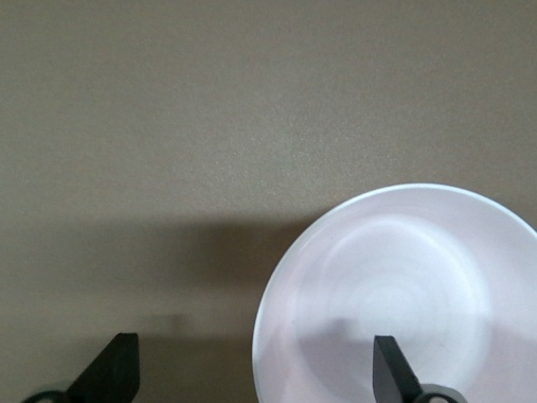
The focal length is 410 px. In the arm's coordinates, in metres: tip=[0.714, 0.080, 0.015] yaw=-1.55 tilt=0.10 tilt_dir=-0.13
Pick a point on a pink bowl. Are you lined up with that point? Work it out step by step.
Pink bowl: at (417, 292)
Going straight down, the gripper lands at: (257, 344)
Offset right in the picture ≈ 0.071 m
Offset up in the picture ≈ 0.015 m
Picture right, in the arm's axes = (cos(yaw), sin(yaw)) = (cos(-1.55), sin(-1.55)) = (0.021, -1.000)
Picture up, in the arm's axes = (-sin(yaw), cos(yaw)) = (1.000, 0.021)
Move = offset right × picture right + offset up × picture up = 0.071 × (0.021, -1.000) + 0.015 × (1.000, 0.021) = (0.016, -0.071) m
Target = tip + move = (0.714, 0.080) + (0.016, -0.071) = (0.730, 0.009) m
Distance to move = √(0.016² + (-0.071)²) = 0.073 m
Lined up (within 0.02 m)? 0.073 ≥ 0.02, so no
